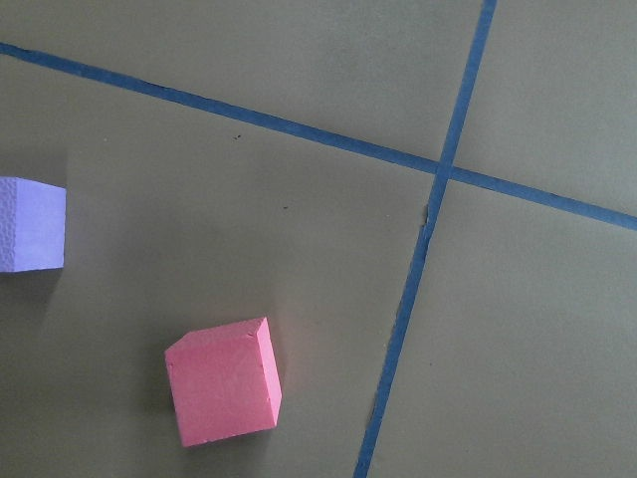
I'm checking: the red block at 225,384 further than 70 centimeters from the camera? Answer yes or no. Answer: no
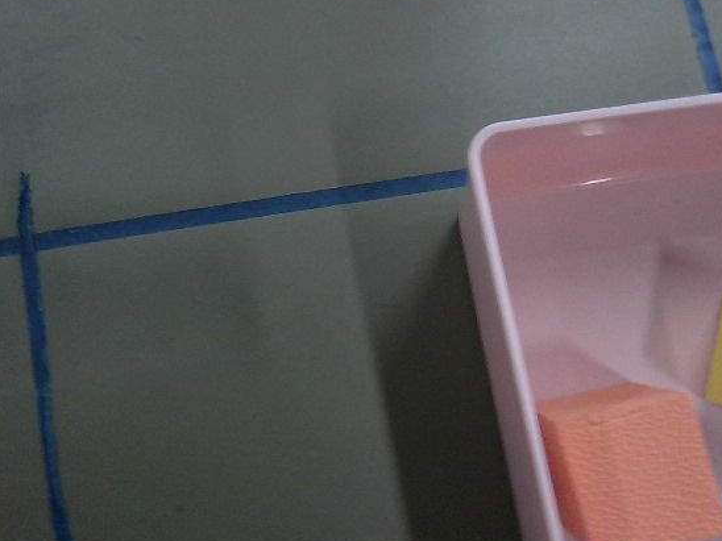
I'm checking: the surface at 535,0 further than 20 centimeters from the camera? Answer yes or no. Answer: yes
